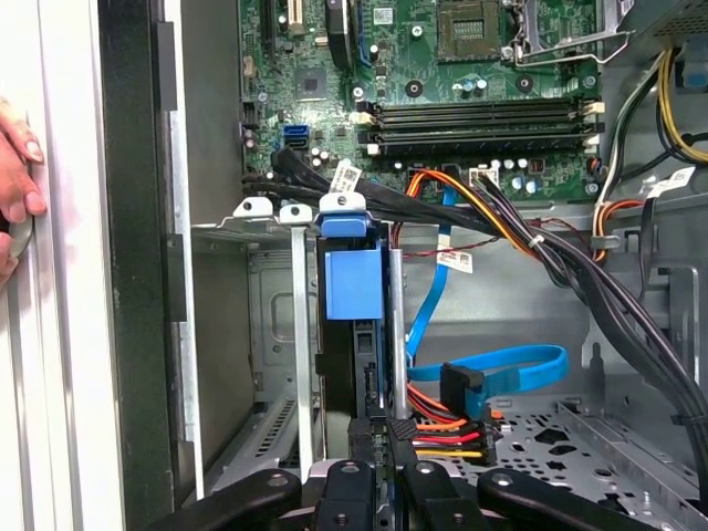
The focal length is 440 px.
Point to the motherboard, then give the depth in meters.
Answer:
[444,90], 0.302 meters

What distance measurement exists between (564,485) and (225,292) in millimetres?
210

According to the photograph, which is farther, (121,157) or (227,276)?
(227,276)

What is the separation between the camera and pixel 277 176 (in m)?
0.298

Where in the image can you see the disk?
(355, 287)

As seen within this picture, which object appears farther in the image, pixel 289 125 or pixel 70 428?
pixel 70 428

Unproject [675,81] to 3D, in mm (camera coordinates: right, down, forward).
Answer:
(226, -132, 303)

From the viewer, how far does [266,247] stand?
322 mm

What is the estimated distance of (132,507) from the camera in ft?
0.513

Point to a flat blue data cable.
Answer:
(498, 366)

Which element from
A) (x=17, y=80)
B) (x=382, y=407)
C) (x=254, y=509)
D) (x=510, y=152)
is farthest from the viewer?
(x=17, y=80)

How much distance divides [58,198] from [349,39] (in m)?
0.255

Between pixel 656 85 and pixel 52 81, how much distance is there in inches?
17.21

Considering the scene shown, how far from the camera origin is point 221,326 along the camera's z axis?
25.5 centimetres

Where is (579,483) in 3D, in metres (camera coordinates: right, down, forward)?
(0.113, 0.106, 0.216)

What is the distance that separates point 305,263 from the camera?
0.172 meters

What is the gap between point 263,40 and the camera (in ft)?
0.994

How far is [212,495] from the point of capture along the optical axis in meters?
0.101

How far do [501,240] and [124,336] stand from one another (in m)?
0.256

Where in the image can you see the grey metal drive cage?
(278, 332)

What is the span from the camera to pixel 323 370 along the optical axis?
17.3 centimetres
